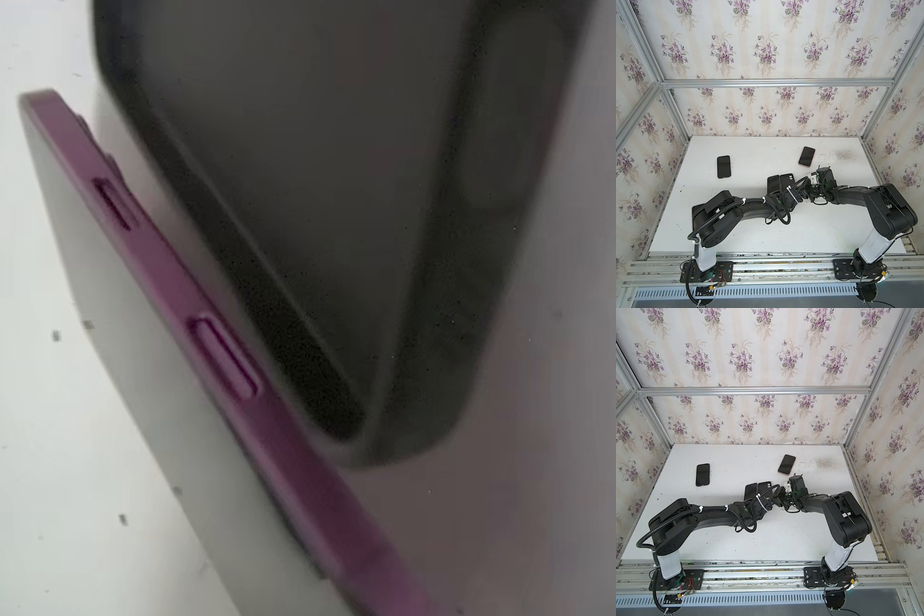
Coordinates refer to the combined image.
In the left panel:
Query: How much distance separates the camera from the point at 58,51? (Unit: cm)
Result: 19.7
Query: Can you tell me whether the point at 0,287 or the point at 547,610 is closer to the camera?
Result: point at 547,610
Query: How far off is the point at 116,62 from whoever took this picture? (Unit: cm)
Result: 16.5
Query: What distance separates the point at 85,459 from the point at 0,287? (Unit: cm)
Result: 7.5
